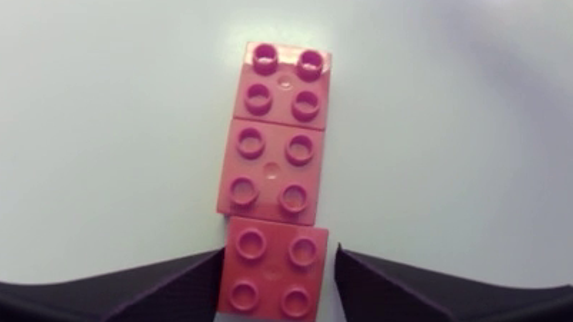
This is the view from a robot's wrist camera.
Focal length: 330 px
**Is point [507, 105] more in the foreground than point [22, 139]?**
No

**What's the camera depth reading for point [282, 272], in cm? A rough figure will do.**
Approx. 12 centimetres

**From the camera, how far is point [199, 239], in cm? A rough figure will do.**
Approx. 11 centimetres

**Checking: how far is point [440, 17] from my camera right now, in cm? A rough figure will do.**
Approx. 15 centimetres

**How much distance separates the camera from point [465, 155], in cm? A rough figure will do.**
Approx. 13 centimetres

